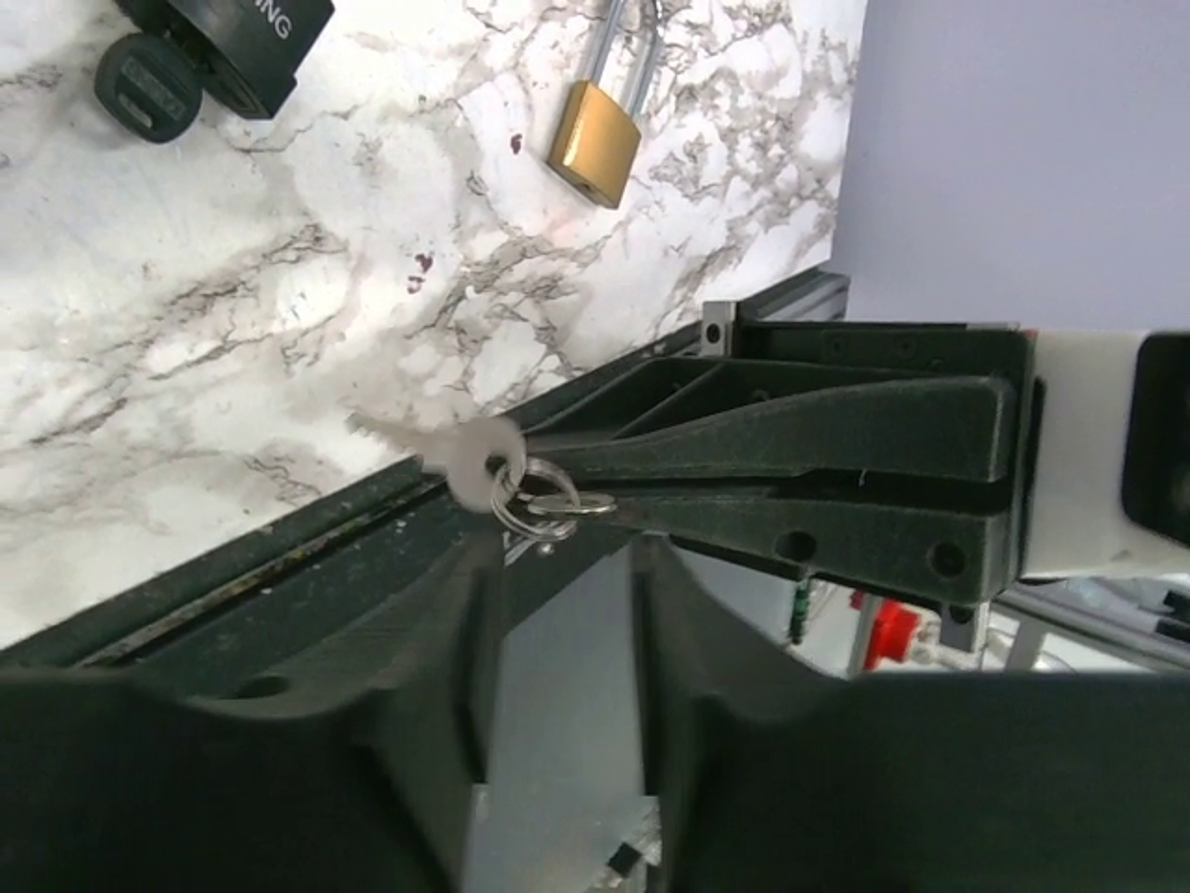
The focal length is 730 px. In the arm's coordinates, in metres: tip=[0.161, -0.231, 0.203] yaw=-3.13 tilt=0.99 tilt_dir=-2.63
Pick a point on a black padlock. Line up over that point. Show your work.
Black padlock: at (233, 47)
Going straight down, the gripper lands at: (140, 364)
Error right in the picture ≈ 0.037 m
Error up in the picture ≈ 0.097 m
Picture right, in the arm's axes = (cos(yaw), sin(yaw)) = (cos(-3.13), sin(-3.13)) = (-1.000, -0.012)
Picture up, in the arm's axes = (-sin(yaw), cos(yaw)) = (0.012, -1.000)
Move = error right × picture right + error up × picture up = 0.037 × (-1.000, -0.012) + 0.097 × (0.012, -1.000) = (-0.036, -0.097) m
New position = tip + move = (0.161, -0.231) + (-0.036, -0.097) = (0.125, -0.328) m
Length of the move = √((-0.036)² + (-0.097)²) = 0.103 m
Lined up to begin with (within 0.02 m)? 0.103 ≥ 0.02, so no
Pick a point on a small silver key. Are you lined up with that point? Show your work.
Small silver key: at (456, 451)
Going straight down, the gripper lands at: (140, 364)
Error right in the picture ≈ 0.006 m
Error up in the picture ≈ 0.008 m (measured parallel to the ground, though from here the point appears below the landing spot)
Picture right, in the arm's axes = (cos(yaw), sin(yaw)) = (cos(-3.13), sin(-3.13)) = (-1.000, -0.012)
Picture up, in the arm's axes = (-sin(yaw), cos(yaw)) = (0.012, -1.000)
Move = error right × picture right + error up × picture up = 0.006 × (-1.000, -0.012) + 0.008 × (0.012, -1.000) = (-0.006, -0.008) m
New position = tip + move = (0.161, -0.231) + (-0.006, -0.008) = (0.155, -0.239) m
Length of the move = √((-0.006)² + (-0.008)²) = 0.010 m
Lined up (within 0.02 m)? 0.010 < 0.02, so yes
